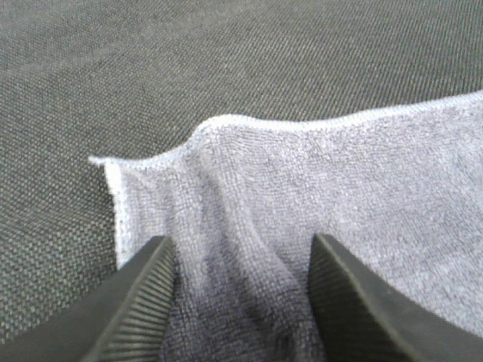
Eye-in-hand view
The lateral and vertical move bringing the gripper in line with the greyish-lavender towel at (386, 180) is 2.4 inches to the right and 0.5 inches up.
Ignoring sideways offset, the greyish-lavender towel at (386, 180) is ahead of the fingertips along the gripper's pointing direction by 1.4 inches.
